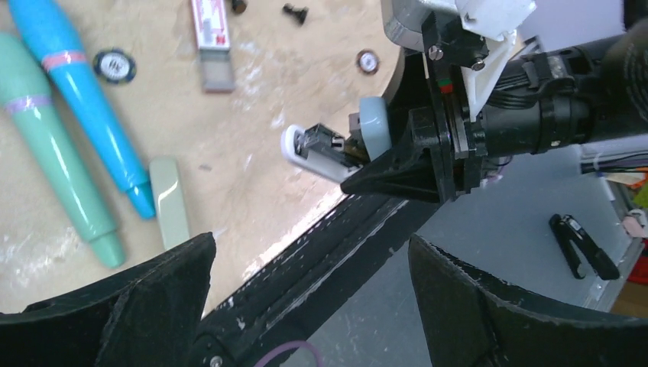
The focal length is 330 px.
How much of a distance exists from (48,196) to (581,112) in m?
0.44

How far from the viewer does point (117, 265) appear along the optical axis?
32.7cm

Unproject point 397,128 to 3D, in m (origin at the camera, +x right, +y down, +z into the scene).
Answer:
(0.046, -0.038, 0.219)

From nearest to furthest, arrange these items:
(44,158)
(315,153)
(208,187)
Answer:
(315,153), (44,158), (208,187)

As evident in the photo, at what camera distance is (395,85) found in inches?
8.31

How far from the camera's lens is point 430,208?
0.53 metres

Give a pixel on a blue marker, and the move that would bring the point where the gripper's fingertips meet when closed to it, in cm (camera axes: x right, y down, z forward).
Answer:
(84, 107), offset (-23.0, -10.1, 16.7)

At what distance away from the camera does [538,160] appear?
2.167ft

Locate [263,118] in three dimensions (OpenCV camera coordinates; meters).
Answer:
(-0.086, -0.088, 0.426)

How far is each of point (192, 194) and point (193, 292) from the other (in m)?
0.28

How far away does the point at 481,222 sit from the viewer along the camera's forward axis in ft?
1.89

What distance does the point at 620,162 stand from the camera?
667mm

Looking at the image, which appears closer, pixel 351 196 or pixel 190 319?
pixel 190 319

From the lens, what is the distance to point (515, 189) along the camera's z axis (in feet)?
2.04

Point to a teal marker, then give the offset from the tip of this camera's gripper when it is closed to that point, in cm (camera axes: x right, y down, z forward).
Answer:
[53,145], offset (-25.1, -6.3, 15.6)

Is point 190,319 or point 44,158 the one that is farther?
point 44,158

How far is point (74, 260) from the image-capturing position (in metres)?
0.33

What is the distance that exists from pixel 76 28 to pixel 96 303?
1.306 feet

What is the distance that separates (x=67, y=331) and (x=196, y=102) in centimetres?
37.0
